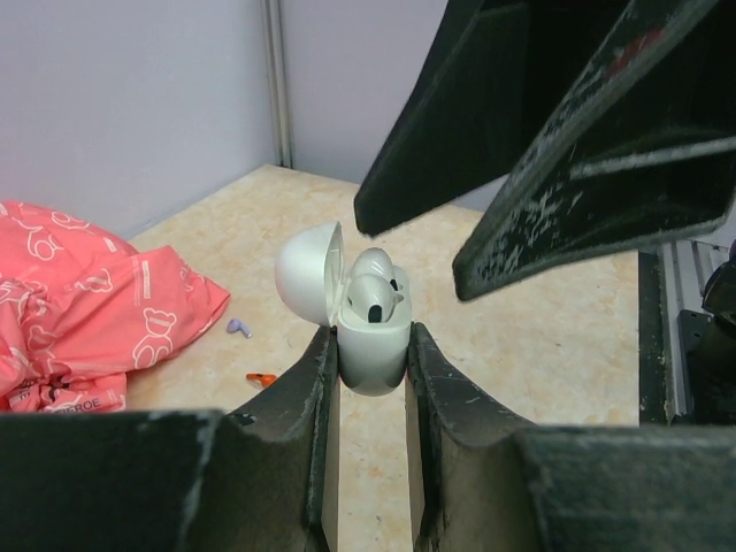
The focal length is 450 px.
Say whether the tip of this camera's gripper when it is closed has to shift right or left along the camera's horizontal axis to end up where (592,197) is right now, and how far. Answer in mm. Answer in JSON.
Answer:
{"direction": "right", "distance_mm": 51}

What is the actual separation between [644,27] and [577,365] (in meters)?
0.460

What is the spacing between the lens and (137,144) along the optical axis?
0.658 metres

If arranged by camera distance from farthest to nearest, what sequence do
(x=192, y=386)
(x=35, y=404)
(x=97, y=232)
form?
(x=97, y=232), (x=192, y=386), (x=35, y=404)

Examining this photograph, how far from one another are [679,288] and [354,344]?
2.109 feet

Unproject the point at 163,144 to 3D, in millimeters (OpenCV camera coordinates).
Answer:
(-329, -208, 700)

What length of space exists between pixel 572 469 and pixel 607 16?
5.41 inches

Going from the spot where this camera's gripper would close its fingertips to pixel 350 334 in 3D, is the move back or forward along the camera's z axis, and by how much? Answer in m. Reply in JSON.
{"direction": "back", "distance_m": 0.033}

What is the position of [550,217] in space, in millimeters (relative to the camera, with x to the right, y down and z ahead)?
(39, -13, 100)

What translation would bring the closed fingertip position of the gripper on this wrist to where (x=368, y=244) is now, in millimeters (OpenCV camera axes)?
(-9, -68, 531)

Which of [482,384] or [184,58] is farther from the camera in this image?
[184,58]

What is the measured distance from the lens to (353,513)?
1.158ft

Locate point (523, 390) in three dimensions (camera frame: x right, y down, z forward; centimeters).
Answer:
(15.3, 11.6, 45.9)

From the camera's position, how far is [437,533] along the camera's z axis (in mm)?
78

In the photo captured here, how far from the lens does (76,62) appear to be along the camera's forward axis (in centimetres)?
55.1

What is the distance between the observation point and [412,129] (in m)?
0.125

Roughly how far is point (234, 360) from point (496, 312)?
31.5cm

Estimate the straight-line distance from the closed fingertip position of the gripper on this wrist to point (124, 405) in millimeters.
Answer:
349

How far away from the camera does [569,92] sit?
94 millimetres

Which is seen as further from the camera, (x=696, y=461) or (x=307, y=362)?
(x=307, y=362)

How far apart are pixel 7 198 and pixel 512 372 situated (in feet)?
2.016

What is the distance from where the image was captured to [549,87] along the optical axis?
147mm

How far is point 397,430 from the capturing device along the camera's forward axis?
416 mm

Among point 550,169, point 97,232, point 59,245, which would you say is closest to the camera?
point 550,169

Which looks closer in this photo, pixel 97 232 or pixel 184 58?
pixel 97 232

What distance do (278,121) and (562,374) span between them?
720 millimetres

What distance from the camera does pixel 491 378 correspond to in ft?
1.545
